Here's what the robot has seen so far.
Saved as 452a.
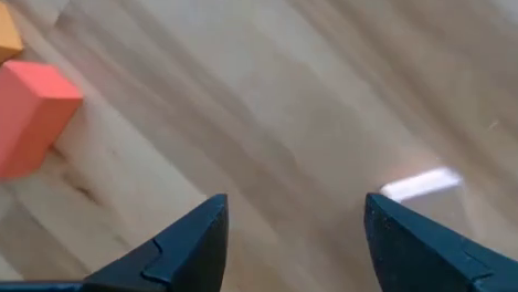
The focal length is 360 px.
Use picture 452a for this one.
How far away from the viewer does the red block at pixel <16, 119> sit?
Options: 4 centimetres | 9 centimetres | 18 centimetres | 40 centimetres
18 centimetres
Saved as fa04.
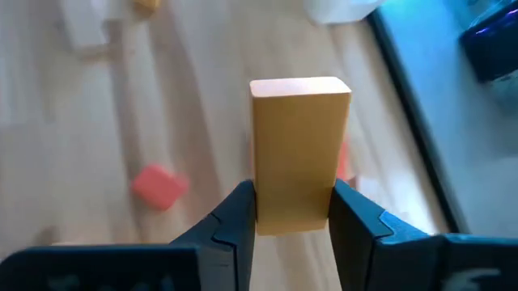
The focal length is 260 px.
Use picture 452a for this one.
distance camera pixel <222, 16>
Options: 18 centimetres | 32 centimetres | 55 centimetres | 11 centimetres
18 centimetres
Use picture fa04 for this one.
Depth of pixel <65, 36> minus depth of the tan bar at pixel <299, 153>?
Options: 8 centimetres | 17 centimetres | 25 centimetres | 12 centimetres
17 centimetres
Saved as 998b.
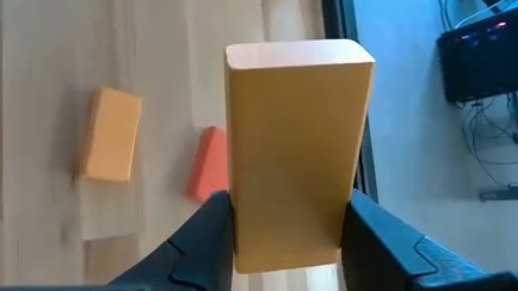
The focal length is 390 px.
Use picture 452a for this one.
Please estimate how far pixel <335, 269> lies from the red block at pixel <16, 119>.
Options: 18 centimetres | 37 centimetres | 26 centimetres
18 centimetres
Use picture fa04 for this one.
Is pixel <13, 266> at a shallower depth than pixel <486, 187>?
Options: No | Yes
Yes
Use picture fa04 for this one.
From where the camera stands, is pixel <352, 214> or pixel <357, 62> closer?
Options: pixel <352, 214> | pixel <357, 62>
pixel <352, 214>
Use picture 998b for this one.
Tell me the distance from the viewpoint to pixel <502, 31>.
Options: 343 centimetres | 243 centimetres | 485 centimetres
243 centimetres
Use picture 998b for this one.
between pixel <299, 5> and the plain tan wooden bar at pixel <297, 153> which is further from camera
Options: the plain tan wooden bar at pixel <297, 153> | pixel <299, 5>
pixel <299, 5>
